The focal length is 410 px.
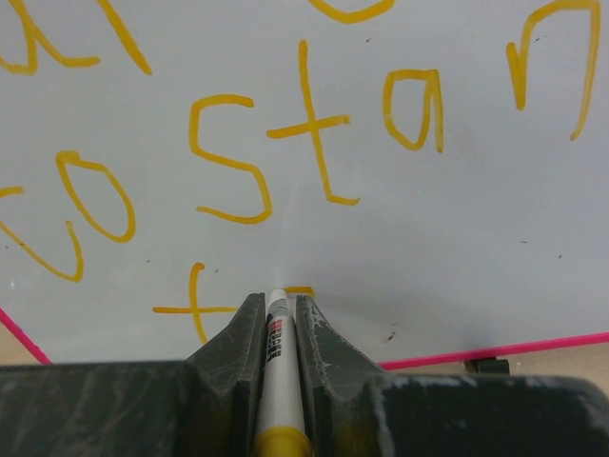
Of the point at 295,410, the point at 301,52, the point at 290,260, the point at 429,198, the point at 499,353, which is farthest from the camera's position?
the point at 499,353

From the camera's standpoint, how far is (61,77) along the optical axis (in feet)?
0.467

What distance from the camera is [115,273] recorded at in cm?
19.3

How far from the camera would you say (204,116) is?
0.149 meters

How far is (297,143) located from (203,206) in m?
0.049

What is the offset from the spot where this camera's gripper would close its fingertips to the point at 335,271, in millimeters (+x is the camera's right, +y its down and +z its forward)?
(22, -9, 40)

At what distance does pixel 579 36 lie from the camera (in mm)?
130

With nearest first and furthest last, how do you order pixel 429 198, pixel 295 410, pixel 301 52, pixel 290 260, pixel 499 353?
pixel 295 410, pixel 301 52, pixel 429 198, pixel 290 260, pixel 499 353

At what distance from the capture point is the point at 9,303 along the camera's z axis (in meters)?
0.207

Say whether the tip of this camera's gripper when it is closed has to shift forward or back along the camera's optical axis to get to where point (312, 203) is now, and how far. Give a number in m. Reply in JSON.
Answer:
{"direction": "forward", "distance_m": 0.020}

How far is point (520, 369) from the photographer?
0.733 ft

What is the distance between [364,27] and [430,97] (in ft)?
0.106

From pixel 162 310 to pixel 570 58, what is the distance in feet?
0.647

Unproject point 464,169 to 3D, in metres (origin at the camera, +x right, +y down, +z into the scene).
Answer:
(0.059, -0.022, 0.156)

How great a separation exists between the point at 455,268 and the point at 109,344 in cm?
18.4

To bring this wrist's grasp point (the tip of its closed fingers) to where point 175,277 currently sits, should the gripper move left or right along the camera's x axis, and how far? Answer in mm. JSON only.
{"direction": "left", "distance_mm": 54}

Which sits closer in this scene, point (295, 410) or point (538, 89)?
point (295, 410)

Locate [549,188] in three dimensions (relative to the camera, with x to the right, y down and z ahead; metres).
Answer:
(0.092, -0.015, 0.159)

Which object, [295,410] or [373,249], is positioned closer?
[295,410]

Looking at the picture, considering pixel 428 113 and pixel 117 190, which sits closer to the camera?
pixel 428 113

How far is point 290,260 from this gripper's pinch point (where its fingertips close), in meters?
0.040

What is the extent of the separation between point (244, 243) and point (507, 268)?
4.53 inches

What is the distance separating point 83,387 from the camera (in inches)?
1.29

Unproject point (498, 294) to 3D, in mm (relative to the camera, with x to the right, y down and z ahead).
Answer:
(88, 30, 190)

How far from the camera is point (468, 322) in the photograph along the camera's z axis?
7.92 inches

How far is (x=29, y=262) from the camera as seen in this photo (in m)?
0.192

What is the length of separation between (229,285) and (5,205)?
104 millimetres
